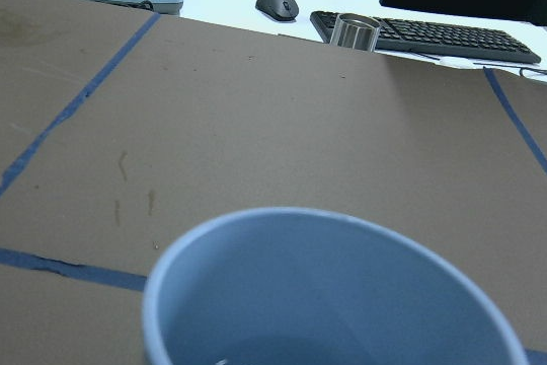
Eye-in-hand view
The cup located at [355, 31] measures 6.1 cm across.
